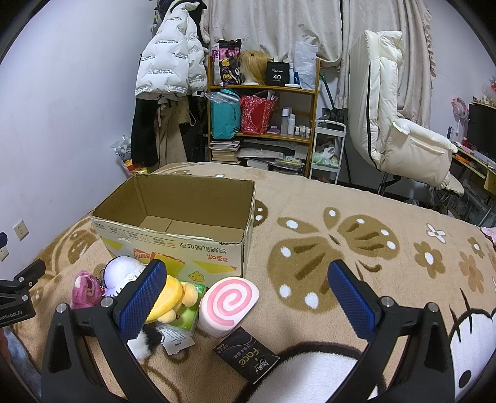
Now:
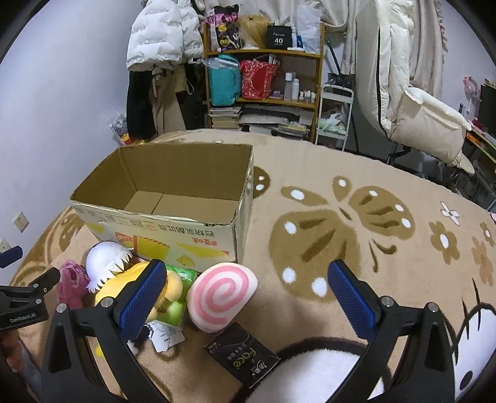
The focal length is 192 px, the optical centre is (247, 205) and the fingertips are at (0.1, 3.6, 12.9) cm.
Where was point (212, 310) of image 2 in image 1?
[221, 314]
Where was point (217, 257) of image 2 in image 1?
[226, 272]
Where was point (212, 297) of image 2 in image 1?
[222, 304]
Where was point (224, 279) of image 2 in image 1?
[232, 289]
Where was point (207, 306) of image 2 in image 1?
[218, 310]
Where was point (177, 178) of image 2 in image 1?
[187, 206]
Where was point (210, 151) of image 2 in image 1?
[219, 184]
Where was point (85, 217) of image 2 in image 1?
[104, 233]
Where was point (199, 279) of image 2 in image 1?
[211, 289]
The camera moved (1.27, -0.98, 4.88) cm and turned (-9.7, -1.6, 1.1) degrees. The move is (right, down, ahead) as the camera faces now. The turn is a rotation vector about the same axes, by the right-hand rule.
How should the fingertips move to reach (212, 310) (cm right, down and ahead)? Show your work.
In image 1: (221, 314)
Lens distortion: large, but it has little effect on this depth
Without the rotation = (221, 314) rotated by (9.7, 1.6, -1.1) degrees = (230, 275)
Parallax in y = 275 - 310 = -35 px
Pixels from centre = 275 - 205 = 70 px
Depth = (focal length * move down - pixels from centre * move ahead) / parallax = (192 * (-0.98) - 70 * 4.88) / (-35) = (-188.16 - 341.6) / (-35) = -529.76 / (-35) = 15.1 cm
Right of the camera ≈ -3.1 cm
Down from the camera ≈ 9.4 cm
From the fingertips = (right, down, depth) - fingertips = (-3.1, 9.4, 15.1) - (0.1, 3.6, 12.9) = (-3.2, 5.8, 2.2) cm
Between the fingers? no
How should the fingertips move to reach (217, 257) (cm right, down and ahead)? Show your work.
In image 1: (226, 272)
Lens distortion: too large to triangulate
Estimated depth ≈ 20.1 cm
Right of the camera ≈ -3.2 cm
Down from the camera ≈ 5.6 cm
From the fingertips = (right, down, depth) - fingertips = (-3.2, 5.6, 20.1) - (0.1, 3.6, 12.9) = (-3.3, 2.0, 7.2) cm
Between the fingers? no
